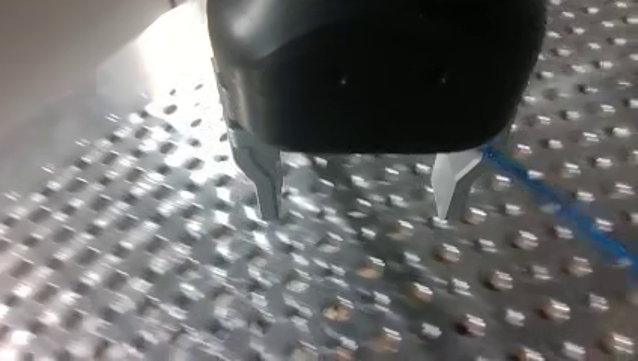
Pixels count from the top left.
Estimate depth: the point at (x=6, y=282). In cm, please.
About 19.0 cm
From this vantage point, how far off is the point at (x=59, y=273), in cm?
About 19.0 cm
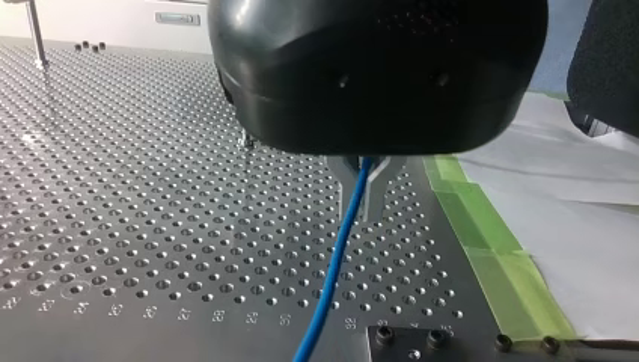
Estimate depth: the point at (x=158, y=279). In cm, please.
About 29.8 cm
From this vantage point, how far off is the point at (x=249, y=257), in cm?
About 32.7 cm
